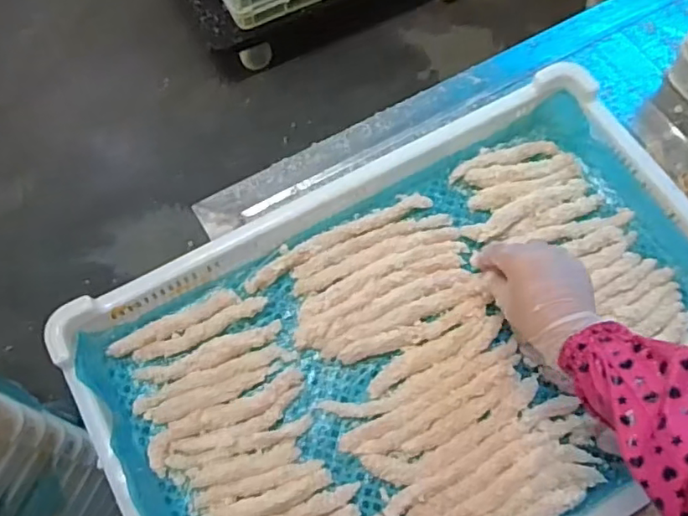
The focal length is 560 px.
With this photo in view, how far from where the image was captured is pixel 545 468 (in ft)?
1.534

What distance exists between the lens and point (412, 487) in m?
0.463

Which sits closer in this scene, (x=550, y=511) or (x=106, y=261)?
(x=550, y=511)

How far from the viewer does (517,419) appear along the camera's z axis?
1.613ft

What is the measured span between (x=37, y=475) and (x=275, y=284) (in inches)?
24.09

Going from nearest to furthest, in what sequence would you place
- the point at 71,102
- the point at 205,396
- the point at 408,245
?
the point at 205,396 → the point at 408,245 → the point at 71,102

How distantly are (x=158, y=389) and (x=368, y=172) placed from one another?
29.8 cm

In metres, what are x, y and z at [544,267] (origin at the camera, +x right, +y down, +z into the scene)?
(0.160, 0.010, 0.451)

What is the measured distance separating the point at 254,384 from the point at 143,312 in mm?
128

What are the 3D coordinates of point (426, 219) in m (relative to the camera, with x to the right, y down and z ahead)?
(0.086, -0.036, 0.591)

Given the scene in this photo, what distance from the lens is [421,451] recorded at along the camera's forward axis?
480mm

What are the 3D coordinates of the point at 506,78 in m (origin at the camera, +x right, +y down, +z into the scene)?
(0.213, -0.229, 0.775)

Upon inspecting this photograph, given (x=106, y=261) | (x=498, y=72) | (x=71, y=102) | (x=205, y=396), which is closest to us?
(x=205, y=396)

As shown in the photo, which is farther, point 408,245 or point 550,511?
point 408,245

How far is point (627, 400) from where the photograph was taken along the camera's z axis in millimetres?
362

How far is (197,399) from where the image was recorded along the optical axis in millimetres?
505

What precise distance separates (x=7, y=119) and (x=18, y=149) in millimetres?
129

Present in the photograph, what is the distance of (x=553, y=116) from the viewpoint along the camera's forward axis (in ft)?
2.097

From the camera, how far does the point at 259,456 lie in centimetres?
48.3

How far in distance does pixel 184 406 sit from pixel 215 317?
0.294 ft

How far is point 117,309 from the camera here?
20.62 inches

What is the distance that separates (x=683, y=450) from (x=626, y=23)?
715 mm

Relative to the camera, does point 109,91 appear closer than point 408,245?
No
